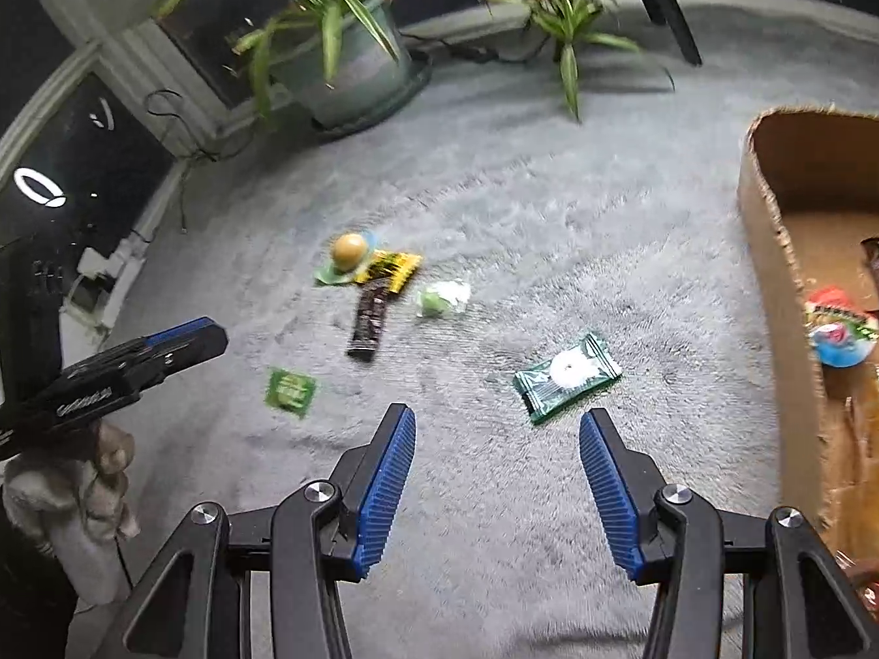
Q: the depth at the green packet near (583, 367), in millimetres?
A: About 186 mm
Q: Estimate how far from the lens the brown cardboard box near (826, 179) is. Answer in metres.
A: About 0.162 m
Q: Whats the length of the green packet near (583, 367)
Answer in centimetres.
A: About 4.7 cm
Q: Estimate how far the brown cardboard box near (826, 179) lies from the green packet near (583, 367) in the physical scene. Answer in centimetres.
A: About 18.3 cm
